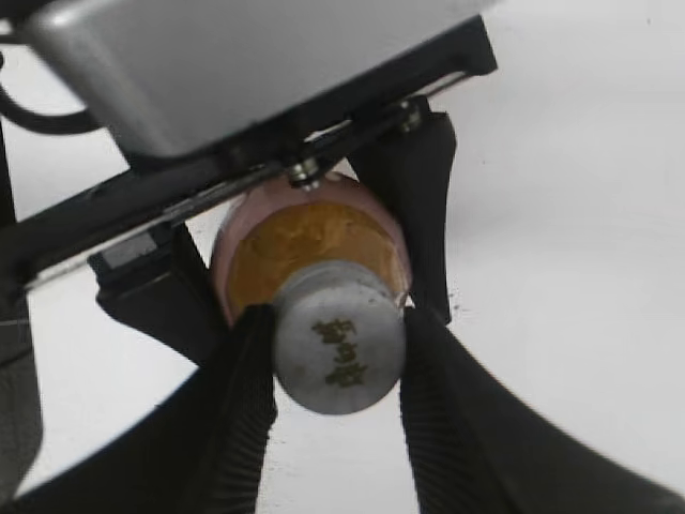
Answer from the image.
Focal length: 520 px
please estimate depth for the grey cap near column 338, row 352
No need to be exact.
0.10m
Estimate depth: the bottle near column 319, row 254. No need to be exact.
0.13m
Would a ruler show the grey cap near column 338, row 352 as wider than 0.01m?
yep
